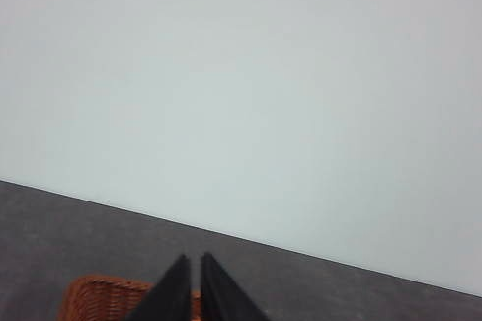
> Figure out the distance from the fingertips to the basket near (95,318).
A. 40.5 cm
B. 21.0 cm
A
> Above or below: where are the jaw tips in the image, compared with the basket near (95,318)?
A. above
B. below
A
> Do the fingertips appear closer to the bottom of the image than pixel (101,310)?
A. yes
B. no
B
